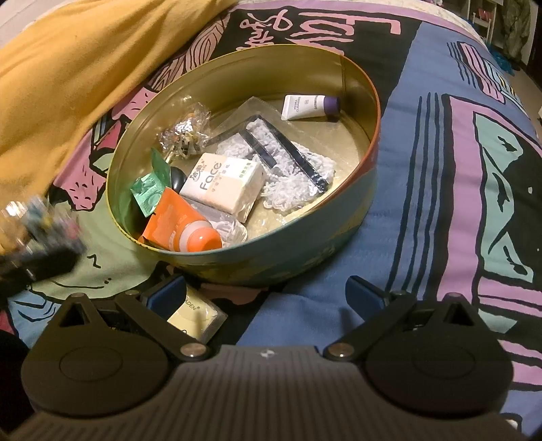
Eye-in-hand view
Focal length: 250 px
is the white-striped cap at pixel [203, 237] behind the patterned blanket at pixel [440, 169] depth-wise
No.
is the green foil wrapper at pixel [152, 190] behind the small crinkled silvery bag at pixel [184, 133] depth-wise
No.
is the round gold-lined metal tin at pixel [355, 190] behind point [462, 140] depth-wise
No.
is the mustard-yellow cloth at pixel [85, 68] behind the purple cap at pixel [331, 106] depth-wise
Yes.
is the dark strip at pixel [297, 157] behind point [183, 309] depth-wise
Yes.
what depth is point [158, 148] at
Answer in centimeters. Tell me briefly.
Point [158, 148] appears at a camera distance of 30.4 cm.
